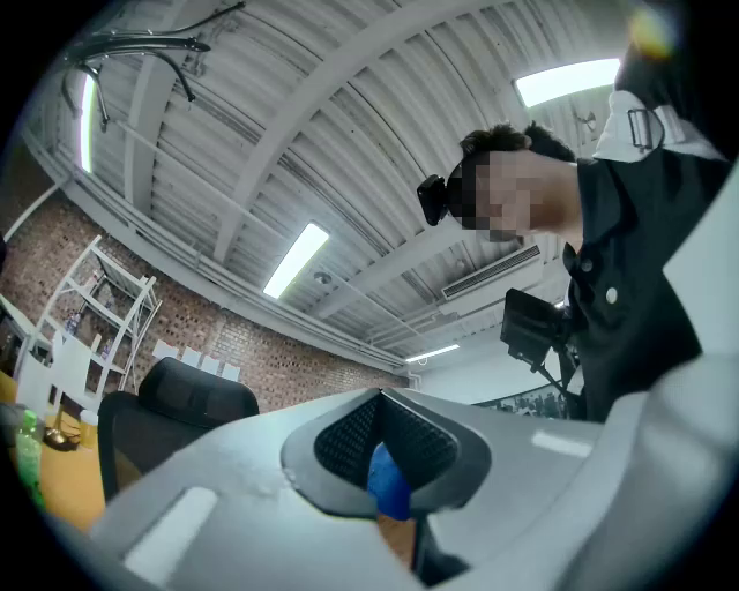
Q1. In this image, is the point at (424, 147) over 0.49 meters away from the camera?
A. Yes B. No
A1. A

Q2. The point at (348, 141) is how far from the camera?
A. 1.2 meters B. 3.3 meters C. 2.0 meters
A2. A

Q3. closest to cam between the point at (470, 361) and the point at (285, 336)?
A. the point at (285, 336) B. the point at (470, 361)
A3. A

